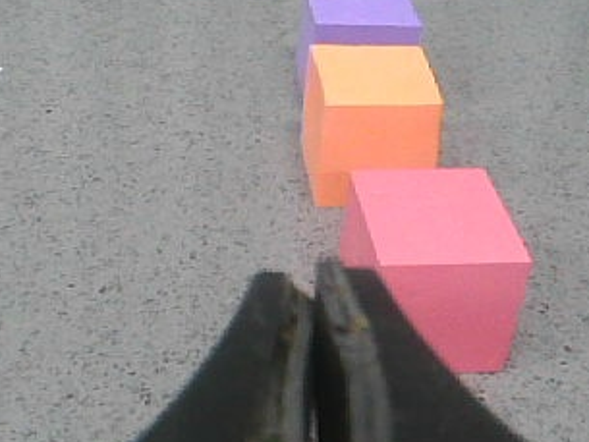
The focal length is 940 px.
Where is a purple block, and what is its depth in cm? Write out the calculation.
Pixel: (344, 10)
Endpoints: (302, 33), (421, 33)
Size in the image = 421 - 302 = 119 px
Real size ~ 6.8 cm
Depth = focal length * real size / size in the image = 940 * 6.8 / 119 = 53.7 cm
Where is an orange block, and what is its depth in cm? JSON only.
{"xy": [371, 93], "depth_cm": 45.5}
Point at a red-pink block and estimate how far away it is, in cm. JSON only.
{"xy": [435, 232], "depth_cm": 37.1}
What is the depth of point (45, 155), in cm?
49.4
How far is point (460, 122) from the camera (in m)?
0.56
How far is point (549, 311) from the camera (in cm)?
42.7
